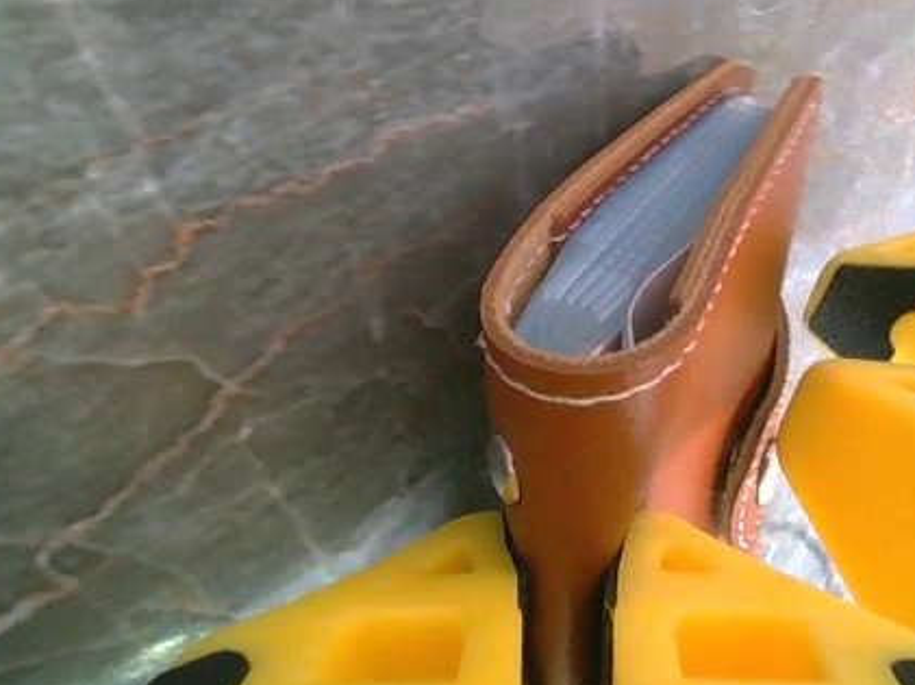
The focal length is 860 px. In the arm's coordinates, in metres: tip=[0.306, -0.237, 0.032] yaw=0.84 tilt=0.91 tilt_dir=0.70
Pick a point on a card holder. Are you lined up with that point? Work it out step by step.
Card holder: at (663, 375)
Where the gripper would land if it went straight down: (430, 474)
Offset right in the picture ~ 0.000 m
Offset up in the picture ~ 0.033 m
Picture right, in the arm's axes = (cos(yaw), sin(yaw)) = (cos(0.84), sin(0.84)) = (0.667, 0.745)
Picture up, in the arm's axes = (-sin(yaw), cos(yaw)) = (-0.745, 0.667)
Move = offset right * picture right + offset up * picture up = 0.000 * (0.667, 0.745) + 0.033 * (-0.745, 0.667) = (-0.025, 0.022) m
Target = tip + move = (0.306, -0.237) + (-0.025, 0.022) = (0.281, -0.215) m
Length of the move = sqrt((-0.025)**2 + 0.022**2) = 0.033 m
Lined up (within 0.02 m)? 0.033 >= 0.02, so no
